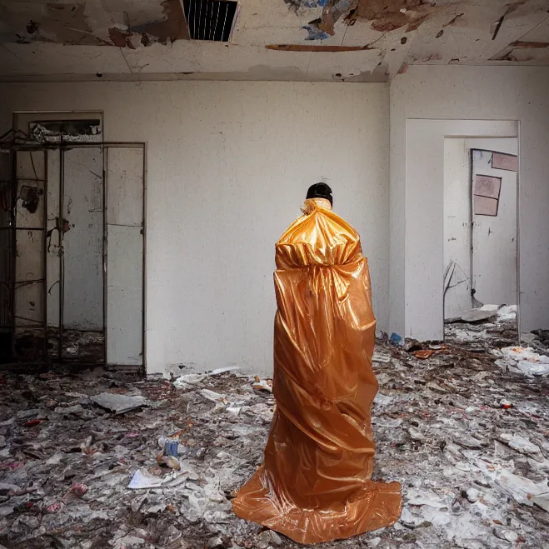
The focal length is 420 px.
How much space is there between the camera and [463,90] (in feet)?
14.7

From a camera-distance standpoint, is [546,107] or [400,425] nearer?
[400,425]

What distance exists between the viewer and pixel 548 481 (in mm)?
2331

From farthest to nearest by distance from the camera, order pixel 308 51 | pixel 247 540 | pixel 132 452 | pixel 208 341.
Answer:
pixel 208 341 → pixel 308 51 → pixel 132 452 → pixel 247 540

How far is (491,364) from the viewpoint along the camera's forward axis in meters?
4.26

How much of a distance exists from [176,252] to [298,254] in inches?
115

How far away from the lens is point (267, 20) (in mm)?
3380

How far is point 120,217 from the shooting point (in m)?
4.49

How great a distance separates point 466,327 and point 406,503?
373cm

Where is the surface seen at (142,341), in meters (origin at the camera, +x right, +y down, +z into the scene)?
(-1.44, 0.72, 4.58)

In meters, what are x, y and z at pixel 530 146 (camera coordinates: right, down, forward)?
(2.79, -1.40, 4.56)

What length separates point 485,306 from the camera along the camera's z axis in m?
5.74

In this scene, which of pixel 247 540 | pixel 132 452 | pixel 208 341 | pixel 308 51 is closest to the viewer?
pixel 247 540

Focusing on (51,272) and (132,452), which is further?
(51,272)

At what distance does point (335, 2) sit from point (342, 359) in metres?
2.78

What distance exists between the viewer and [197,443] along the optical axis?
293cm

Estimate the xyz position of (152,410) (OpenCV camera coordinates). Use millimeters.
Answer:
(-1042, 1163, 3610)

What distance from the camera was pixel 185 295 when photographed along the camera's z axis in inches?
180

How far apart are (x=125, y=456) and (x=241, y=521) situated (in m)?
1.09

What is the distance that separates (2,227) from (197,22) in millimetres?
3042

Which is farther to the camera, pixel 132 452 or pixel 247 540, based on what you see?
pixel 132 452

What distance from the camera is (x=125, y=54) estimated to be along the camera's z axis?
3946 millimetres

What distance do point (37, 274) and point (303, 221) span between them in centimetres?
373
